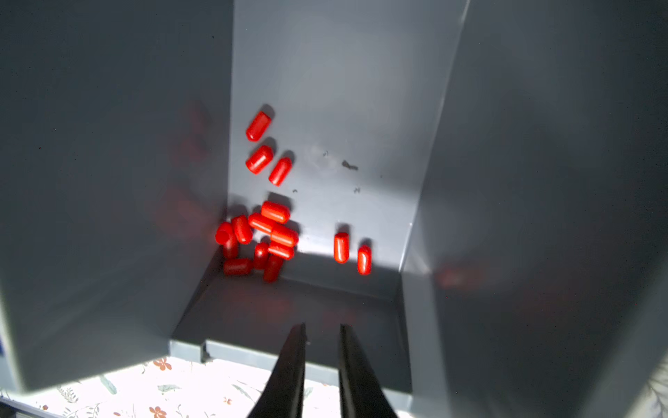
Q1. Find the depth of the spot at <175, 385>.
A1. 0.220 metres

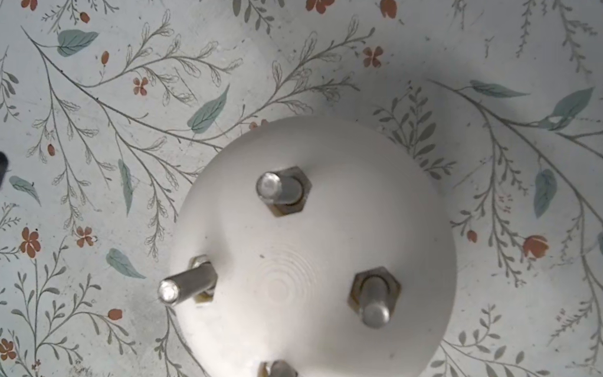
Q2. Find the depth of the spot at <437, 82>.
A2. 0.224 metres

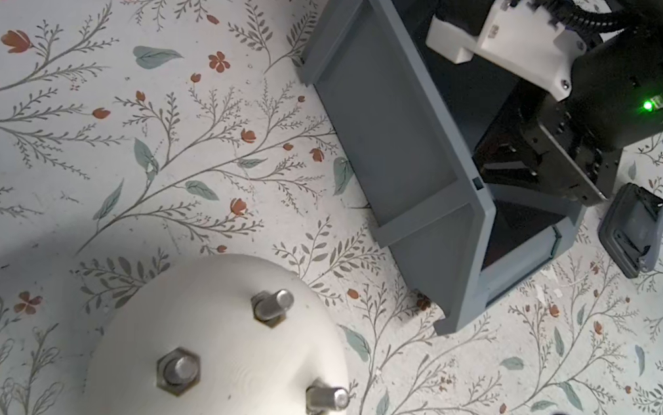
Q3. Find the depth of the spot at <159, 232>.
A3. 0.286 metres

